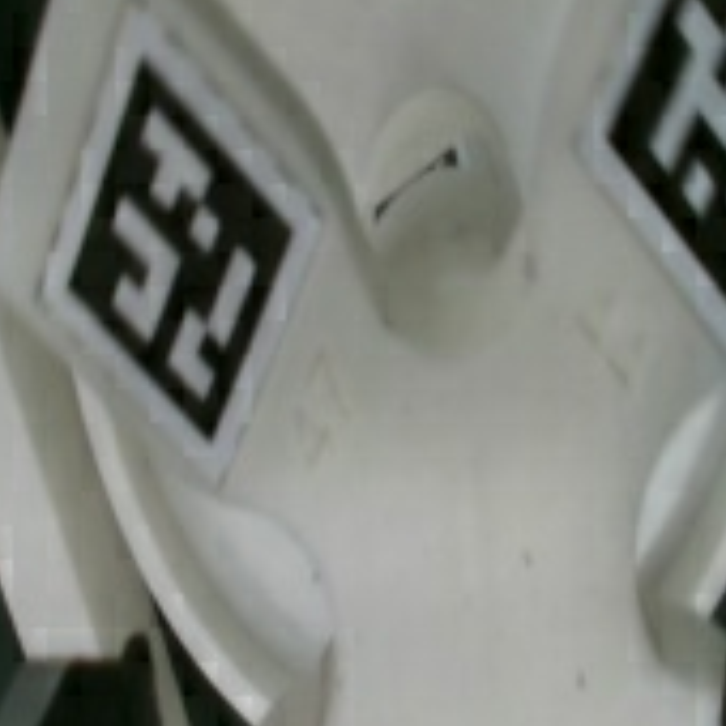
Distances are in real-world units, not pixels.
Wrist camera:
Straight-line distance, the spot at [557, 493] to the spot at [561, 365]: 10 millimeters.
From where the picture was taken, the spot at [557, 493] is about 83 millimeters away.
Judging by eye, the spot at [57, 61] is 76 millimeters from the camera.
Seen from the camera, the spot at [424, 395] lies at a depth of 81 millimeters.
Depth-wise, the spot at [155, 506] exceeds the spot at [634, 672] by 106 millimeters.
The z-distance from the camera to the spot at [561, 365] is 79 millimeters.
